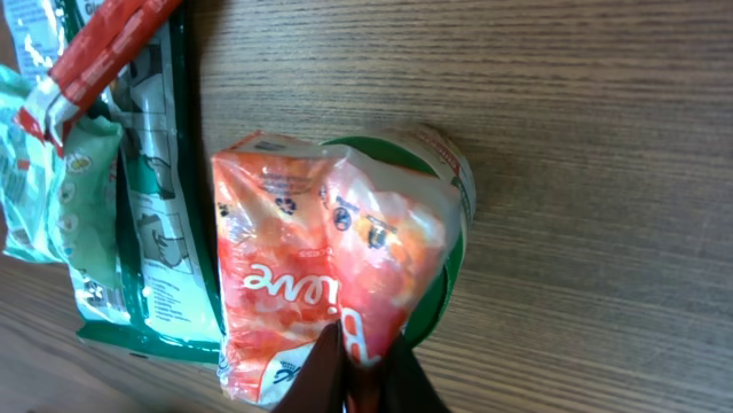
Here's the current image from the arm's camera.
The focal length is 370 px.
Work out how far the spot at pixel x=181, y=26 is from the camera's viewpoint. Give it in centimetres. Digits only.

18.9

How far from the camera would you say the spot at pixel x=302, y=260 is in centimetres? Digits only.

9.8

Can you tell me whether the spot at pixel x=517, y=254 or the spot at pixel x=36, y=184 is closer to the camera?

spot at pixel x=517, y=254

